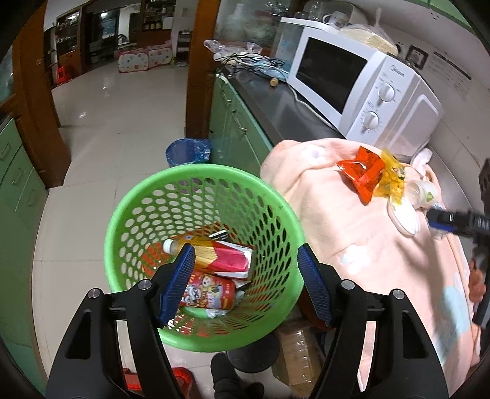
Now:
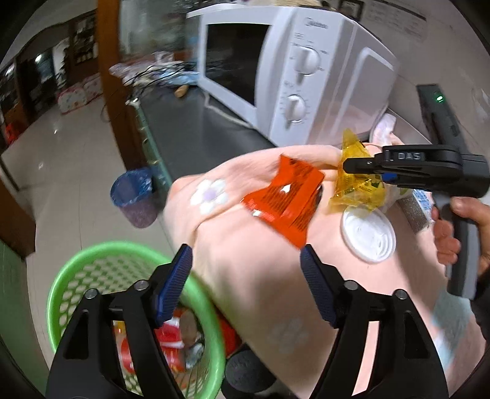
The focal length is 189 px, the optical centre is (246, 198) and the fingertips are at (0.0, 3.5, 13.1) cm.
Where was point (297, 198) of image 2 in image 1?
[369, 172]
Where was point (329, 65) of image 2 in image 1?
[400, 100]
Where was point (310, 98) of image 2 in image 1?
[383, 117]
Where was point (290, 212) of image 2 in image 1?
[364, 178]
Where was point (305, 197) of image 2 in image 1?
[373, 173]
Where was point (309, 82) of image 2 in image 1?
[384, 107]
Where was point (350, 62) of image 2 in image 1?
[411, 102]
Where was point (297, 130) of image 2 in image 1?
[369, 135]
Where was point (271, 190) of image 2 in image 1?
[355, 162]
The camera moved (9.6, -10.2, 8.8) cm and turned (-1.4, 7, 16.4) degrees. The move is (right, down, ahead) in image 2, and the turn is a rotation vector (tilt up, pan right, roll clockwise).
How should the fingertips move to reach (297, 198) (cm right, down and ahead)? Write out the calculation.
Match in image 1: (369, 172)
Lens distortion: too large to triangulate
Depth ≈ 19.8 cm
Right of the camera = (x - centre x) × depth / focal length = (297 - 246) × 19.8 / 189 = 5.3 cm
Down from the camera = (y - centre y) × depth / focal length = (198 - 198) × 19.8 / 189 = 0.0 cm
From the fingertips = (right, down, depth) - fingertips = (5.3, 0.0, 19.8) - (0.0, 3.5, 13.1) = (5.3, -3.5, 6.7) cm
Between the fingers? no
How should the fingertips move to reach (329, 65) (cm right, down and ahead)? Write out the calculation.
Match in image 1: (400, 100)
Lens distortion: too large to triangulate
Depth ≈ 16.6 cm
Right of the camera ≈ 9.8 cm
Down from the camera ≈ -15.7 cm
From the fingertips = (right, down, depth) - fingertips = (9.8, -15.7, 16.6) - (0.0, 3.5, 13.1) = (9.8, -19.2, 3.5) cm
Between the fingers? no
